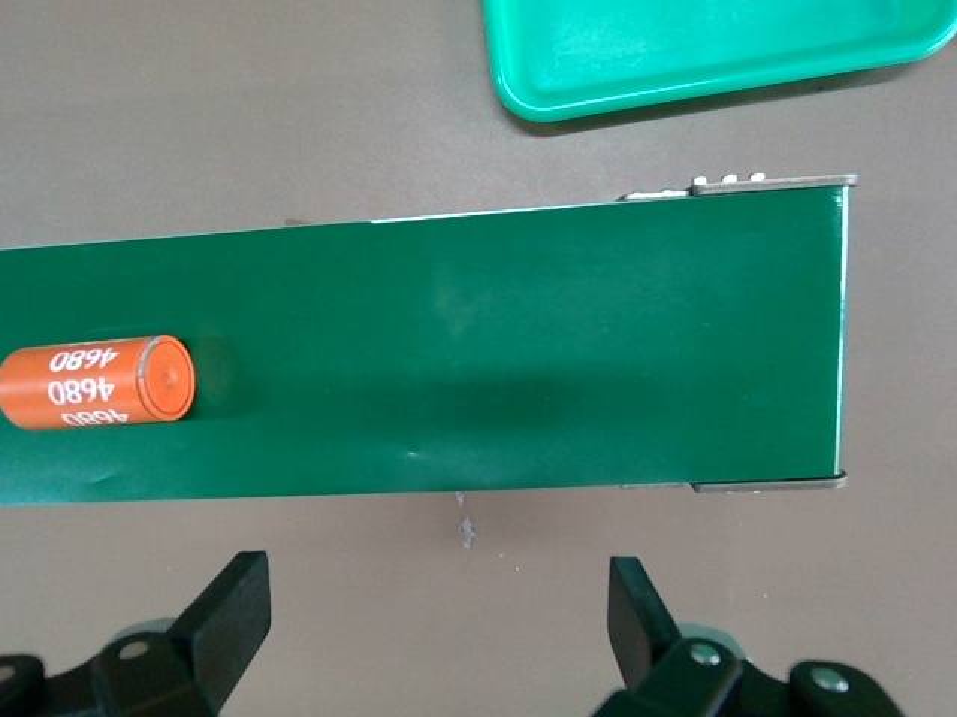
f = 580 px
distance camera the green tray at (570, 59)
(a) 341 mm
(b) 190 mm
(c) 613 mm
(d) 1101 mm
(a) 341 mm
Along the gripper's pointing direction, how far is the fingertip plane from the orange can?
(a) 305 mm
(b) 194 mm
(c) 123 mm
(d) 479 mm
(c) 123 mm
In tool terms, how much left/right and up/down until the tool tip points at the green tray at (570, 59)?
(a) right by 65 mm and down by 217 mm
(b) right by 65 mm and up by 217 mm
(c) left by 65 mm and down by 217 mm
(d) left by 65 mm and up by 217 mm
(b) right by 65 mm and up by 217 mm
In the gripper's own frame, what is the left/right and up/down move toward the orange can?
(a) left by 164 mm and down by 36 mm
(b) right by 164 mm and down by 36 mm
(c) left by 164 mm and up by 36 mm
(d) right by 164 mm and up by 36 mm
(c) left by 164 mm and up by 36 mm
